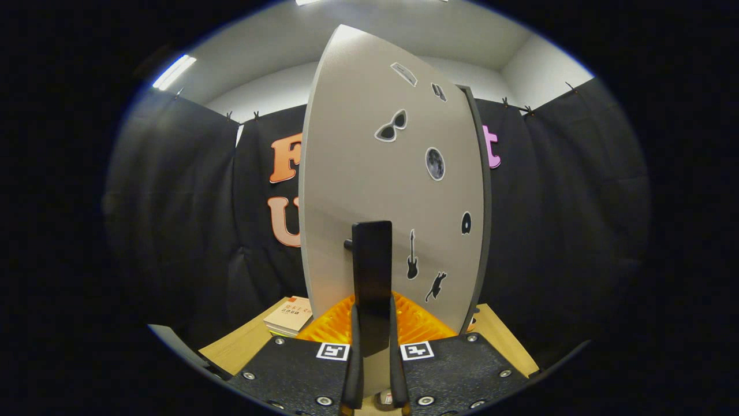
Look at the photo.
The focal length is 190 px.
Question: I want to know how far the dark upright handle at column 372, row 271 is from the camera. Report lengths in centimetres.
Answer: About 13.3 cm

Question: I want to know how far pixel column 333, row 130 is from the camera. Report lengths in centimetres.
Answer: About 13.1 cm

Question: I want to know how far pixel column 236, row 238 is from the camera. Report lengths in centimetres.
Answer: About 84.5 cm

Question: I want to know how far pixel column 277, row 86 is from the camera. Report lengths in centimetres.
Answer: About 90.8 cm

